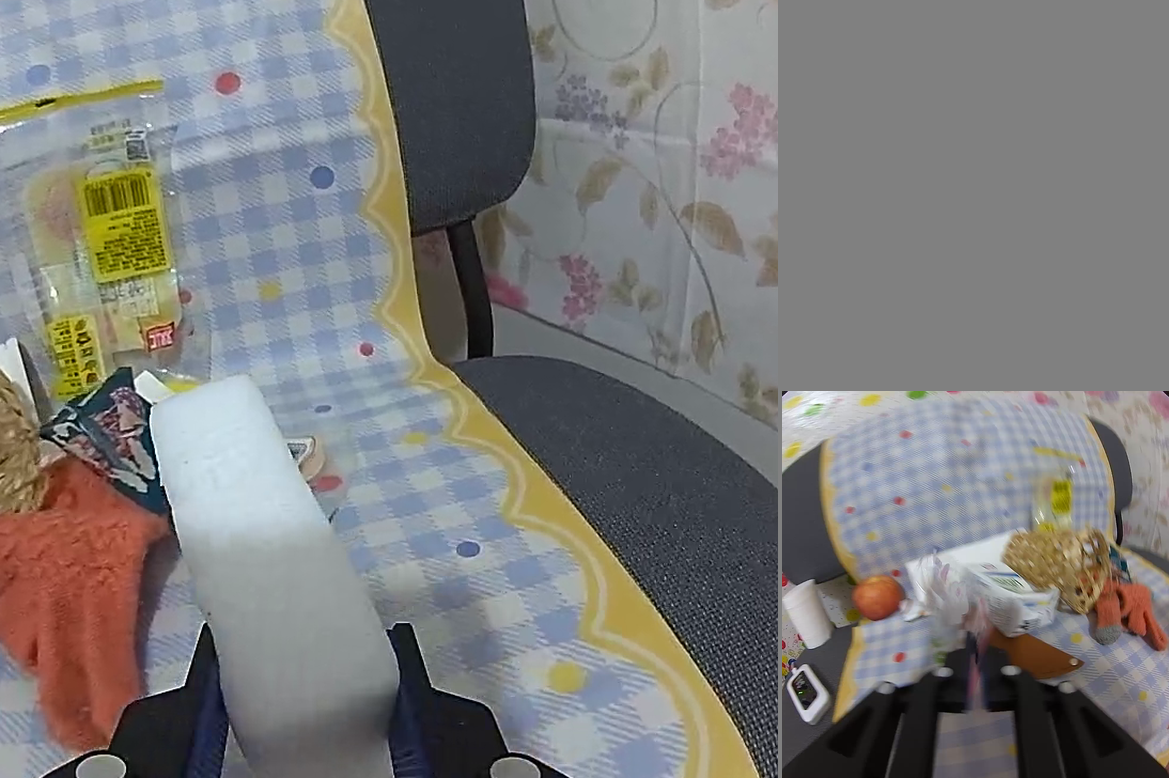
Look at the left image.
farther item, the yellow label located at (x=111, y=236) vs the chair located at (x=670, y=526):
yellow label
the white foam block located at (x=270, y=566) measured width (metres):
0.029
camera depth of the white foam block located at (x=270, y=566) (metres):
0.123
